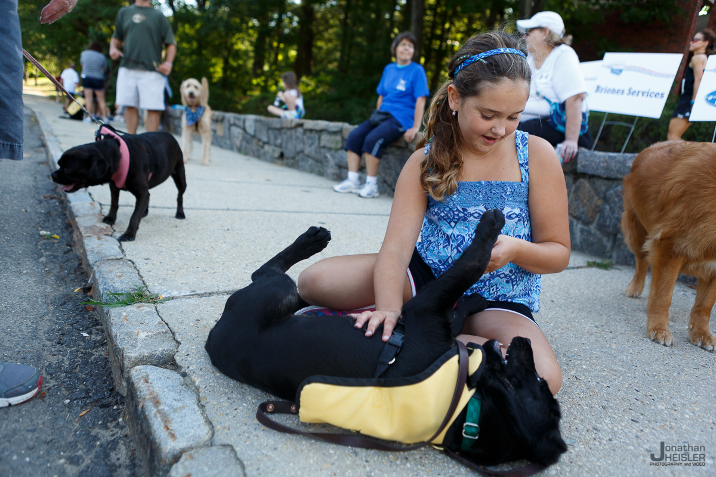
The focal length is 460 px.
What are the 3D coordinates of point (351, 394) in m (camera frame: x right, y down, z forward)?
(-0.02, 0.44, 1.30)

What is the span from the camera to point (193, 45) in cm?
1895

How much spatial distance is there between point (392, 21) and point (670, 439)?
13486 mm

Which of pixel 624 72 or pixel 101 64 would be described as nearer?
pixel 624 72

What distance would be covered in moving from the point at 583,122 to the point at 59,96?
68.4 feet

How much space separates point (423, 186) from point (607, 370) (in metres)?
1.14

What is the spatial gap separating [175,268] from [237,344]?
4.30ft

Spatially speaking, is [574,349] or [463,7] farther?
[463,7]

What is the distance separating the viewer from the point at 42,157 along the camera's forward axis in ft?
20.2

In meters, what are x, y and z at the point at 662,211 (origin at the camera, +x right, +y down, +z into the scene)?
(1.65, -0.15, 2.51)

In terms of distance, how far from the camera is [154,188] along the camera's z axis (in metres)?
4.89

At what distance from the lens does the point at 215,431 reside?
1402 millimetres

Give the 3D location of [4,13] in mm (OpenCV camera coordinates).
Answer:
(-1249, -796, 1630)

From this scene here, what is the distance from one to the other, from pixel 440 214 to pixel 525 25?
2784 mm

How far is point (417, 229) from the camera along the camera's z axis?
1923 mm

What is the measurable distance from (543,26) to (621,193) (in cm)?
149

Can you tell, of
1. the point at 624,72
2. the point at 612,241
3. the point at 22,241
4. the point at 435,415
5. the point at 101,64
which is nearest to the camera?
the point at 435,415

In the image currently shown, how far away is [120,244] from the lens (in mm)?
2955

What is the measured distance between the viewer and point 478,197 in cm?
191

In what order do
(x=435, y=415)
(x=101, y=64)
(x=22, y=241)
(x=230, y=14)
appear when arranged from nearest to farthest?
(x=435, y=415) < (x=22, y=241) < (x=101, y=64) < (x=230, y=14)

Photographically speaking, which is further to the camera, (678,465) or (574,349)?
(574,349)

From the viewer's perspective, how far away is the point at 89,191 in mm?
4141

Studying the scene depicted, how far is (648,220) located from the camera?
2.65 metres
